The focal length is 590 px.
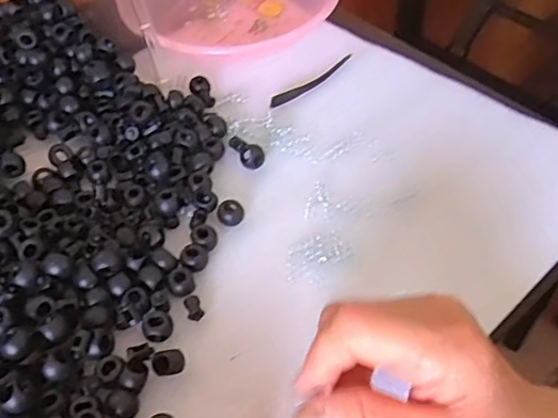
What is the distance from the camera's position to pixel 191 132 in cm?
42.9

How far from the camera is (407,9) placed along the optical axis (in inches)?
33.73

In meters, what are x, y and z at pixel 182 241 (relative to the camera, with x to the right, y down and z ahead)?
(-0.062, 0.021, 0.383)

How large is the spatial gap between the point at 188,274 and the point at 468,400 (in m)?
0.185

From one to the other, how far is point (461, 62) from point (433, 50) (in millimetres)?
67

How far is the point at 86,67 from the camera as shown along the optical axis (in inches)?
18.00

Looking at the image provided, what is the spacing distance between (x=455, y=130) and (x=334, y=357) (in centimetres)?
23.5

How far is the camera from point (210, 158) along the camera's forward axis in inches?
16.74

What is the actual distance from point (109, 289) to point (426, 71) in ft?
0.962

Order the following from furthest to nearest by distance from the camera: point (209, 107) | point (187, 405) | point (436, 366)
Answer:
point (209, 107)
point (187, 405)
point (436, 366)

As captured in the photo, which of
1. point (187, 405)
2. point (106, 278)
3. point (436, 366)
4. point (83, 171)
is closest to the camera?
point (436, 366)

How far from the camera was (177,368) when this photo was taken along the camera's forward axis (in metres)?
0.324

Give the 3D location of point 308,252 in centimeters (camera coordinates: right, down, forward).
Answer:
(1.9, 2.7, 37.4)

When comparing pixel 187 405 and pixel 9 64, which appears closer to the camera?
pixel 187 405

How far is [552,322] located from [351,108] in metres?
0.916

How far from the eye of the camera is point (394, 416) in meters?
0.248

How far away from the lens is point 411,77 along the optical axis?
1.534 feet

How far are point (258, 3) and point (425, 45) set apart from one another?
0.410 metres

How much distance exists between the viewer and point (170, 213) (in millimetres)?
387

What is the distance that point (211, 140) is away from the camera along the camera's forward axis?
0.433m

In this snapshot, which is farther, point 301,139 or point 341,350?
point 301,139

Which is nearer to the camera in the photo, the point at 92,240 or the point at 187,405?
the point at 187,405

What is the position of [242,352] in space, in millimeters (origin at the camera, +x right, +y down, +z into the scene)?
(-21, 82, 338)
